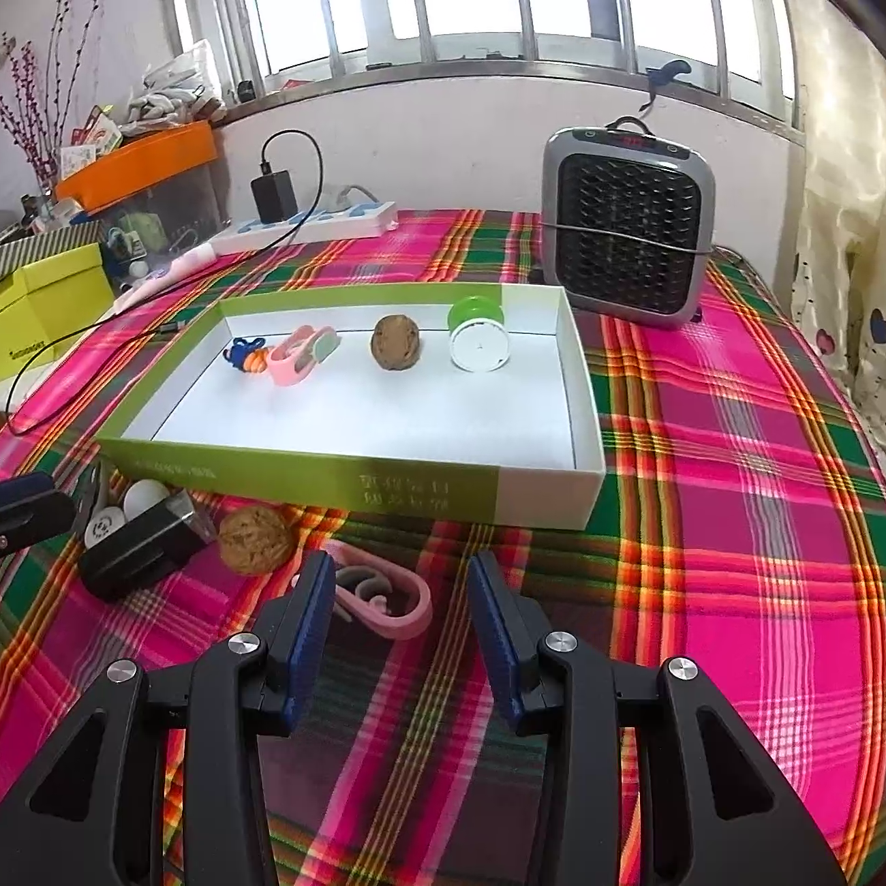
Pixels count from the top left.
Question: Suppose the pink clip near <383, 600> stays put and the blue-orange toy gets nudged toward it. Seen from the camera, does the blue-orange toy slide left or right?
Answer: right

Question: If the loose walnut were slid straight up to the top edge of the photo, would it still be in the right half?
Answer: no

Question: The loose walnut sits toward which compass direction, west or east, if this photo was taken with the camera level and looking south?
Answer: east

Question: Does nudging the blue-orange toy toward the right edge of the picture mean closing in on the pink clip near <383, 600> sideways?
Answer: yes

